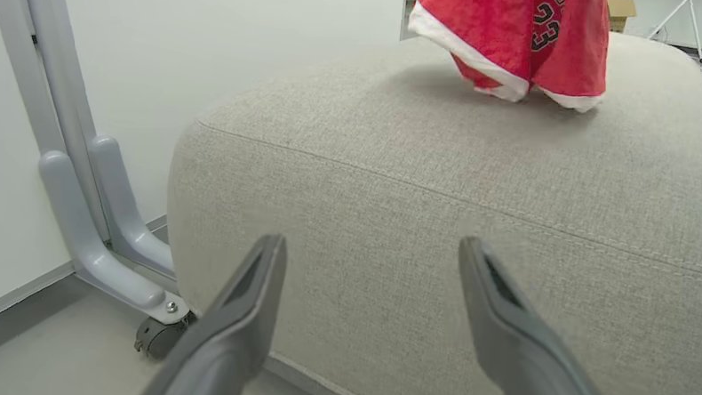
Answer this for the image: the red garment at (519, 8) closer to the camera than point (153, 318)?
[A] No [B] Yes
[B]
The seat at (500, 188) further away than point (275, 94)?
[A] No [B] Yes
[A]
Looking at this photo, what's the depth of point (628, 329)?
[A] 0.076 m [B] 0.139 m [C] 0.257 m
[C]
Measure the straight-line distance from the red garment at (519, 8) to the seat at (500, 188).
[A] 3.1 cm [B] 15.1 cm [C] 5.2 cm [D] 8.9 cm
[B]
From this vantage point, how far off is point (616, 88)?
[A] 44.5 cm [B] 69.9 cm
[A]
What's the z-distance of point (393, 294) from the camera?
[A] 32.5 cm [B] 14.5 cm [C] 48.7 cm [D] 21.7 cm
[A]
